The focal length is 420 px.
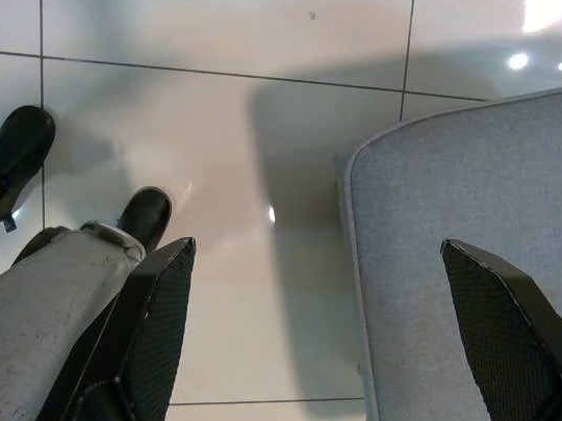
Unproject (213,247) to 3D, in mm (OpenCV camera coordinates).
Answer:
(-106, 59, 673)

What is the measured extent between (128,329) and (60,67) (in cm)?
62.8

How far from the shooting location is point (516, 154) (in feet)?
1.21

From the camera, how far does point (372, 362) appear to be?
0.38 meters

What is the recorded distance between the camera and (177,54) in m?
0.60

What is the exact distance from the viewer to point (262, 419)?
0.76 m

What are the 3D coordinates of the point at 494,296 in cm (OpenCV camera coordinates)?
(4.4, 1.8, 8.7)

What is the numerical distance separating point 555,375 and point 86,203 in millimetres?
660

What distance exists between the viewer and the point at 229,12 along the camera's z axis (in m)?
0.60

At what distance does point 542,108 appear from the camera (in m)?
0.38

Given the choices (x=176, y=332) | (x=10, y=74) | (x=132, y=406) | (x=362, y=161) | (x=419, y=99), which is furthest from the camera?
(x=419, y=99)

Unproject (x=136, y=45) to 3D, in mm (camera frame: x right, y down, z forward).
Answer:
(-206, -237, 594)

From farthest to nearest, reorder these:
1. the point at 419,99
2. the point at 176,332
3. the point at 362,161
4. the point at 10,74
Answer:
1. the point at 419,99
2. the point at 10,74
3. the point at 362,161
4. the point at 176,332

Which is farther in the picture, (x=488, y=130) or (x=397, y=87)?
(x=397, y=87)

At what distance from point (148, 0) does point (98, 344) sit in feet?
2.04

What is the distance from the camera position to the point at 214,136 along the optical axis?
636 millimetres

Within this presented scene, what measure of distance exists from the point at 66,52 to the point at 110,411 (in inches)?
25.18

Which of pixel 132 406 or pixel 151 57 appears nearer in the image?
pixel 132 406

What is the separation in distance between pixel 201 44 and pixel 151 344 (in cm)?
59.7

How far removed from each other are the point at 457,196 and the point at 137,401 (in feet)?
1.13

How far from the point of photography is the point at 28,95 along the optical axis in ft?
1.94

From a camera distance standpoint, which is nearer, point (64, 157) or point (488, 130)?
point (488, 130)

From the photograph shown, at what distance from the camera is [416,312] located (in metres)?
0.38
